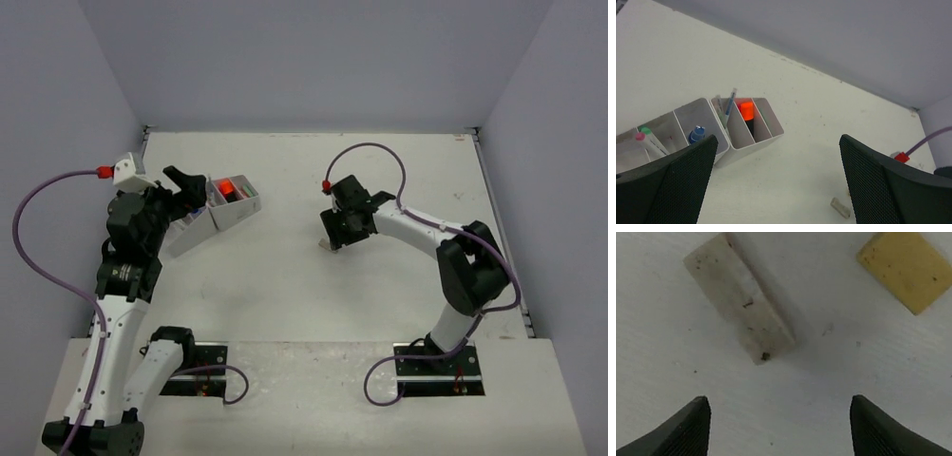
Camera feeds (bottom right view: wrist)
The width of the greyish white eraser at pixel (741, 298) is 2.1 cm.
Measured along its longest side, the greyish white eraser at pixel (741, 298) is about 5.2 cm.
